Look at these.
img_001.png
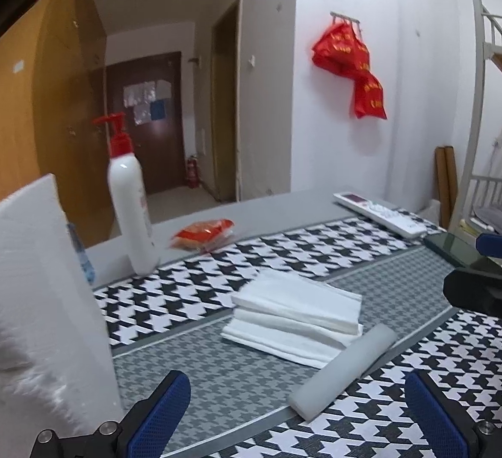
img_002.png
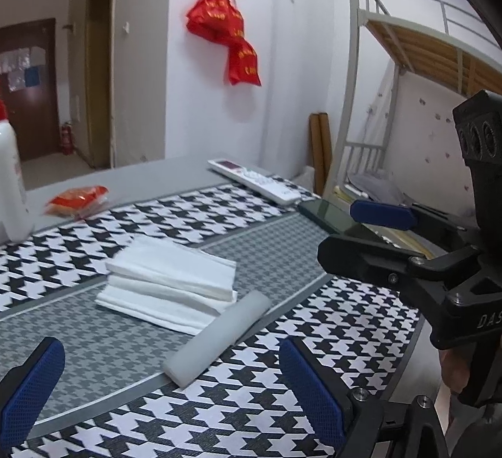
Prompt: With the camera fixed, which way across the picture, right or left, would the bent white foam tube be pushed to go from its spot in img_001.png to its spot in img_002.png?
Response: left

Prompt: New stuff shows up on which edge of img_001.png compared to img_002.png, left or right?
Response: left

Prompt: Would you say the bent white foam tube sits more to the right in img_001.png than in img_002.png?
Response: yes

